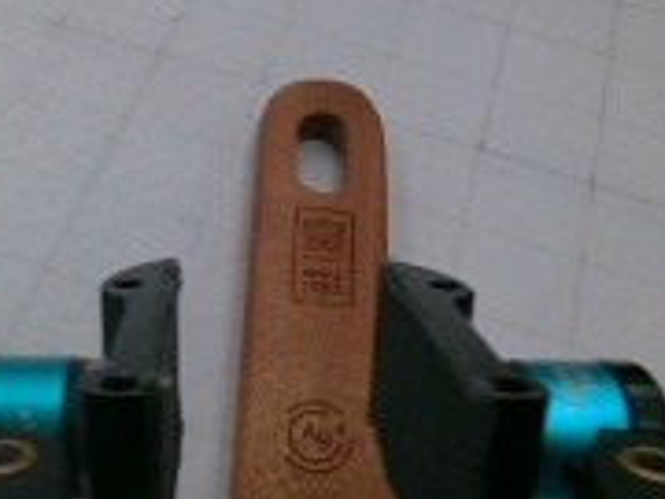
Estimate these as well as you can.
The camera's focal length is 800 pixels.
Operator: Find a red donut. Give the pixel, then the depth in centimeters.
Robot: No red donut visible.
Operator: Find a handle. Give the pixel, then the depth in centimeters.
Robot: column 315, row 219, 15.2cm
Operator: Is the point at column 20, row 245 less than 9cm out from the lens?
Robot: No.
Operator: How far is the point at column 345, row 57 from where the picture was taken, in centimeters?
Robot: Approx. 18.6cm.
